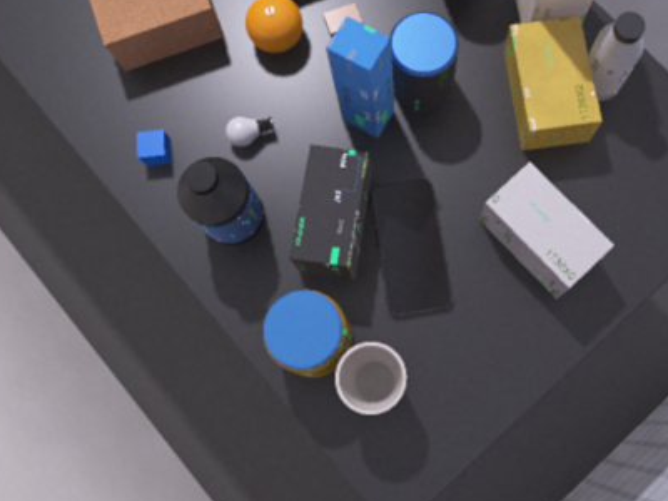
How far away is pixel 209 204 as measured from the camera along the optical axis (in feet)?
2.639

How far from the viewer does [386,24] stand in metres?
0.963

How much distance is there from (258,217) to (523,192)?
0.287m

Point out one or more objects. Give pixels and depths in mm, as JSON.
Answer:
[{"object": "phone", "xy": [411, 247], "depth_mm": 898}, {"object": "can", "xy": [423, 60], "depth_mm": 833}]

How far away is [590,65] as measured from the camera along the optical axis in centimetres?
86.1

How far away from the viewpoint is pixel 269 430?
148.6cm

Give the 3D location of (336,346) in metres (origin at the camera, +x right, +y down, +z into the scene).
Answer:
(0.003, 0.092, 0.791)

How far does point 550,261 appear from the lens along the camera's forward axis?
0.813 metres

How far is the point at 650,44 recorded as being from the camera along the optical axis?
1.238 metres

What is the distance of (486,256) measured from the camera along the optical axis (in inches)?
35.31

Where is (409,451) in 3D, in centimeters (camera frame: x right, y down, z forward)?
(8.1, 21.1, 86.4)

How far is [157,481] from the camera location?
1.297 meters

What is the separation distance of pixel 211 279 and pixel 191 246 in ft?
0.148
